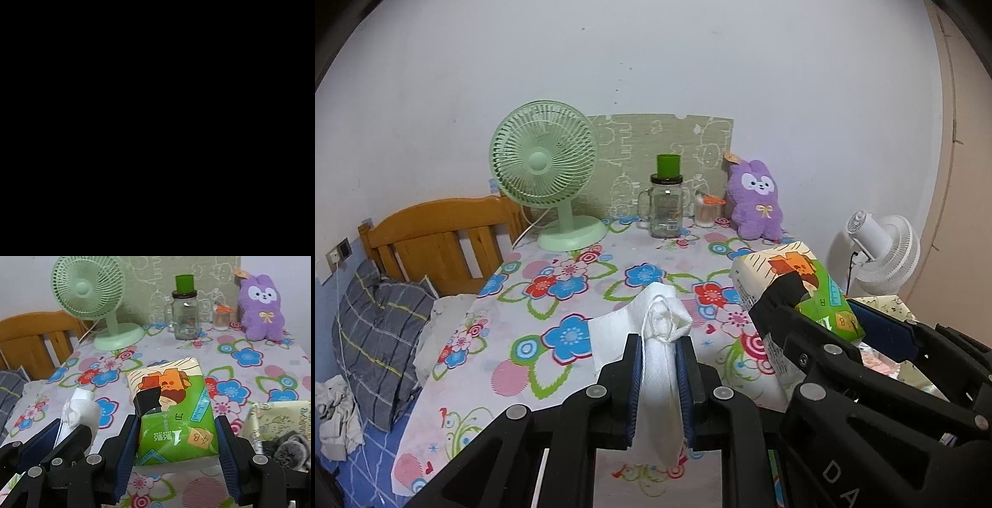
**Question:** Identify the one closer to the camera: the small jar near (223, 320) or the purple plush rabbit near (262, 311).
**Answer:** purple plush rabbit

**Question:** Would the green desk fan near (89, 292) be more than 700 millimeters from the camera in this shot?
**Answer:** No

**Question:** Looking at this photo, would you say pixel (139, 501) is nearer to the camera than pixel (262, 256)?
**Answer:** Yes

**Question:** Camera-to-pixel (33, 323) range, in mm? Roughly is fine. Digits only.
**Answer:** 776

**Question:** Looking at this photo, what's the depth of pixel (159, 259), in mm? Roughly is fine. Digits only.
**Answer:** 576

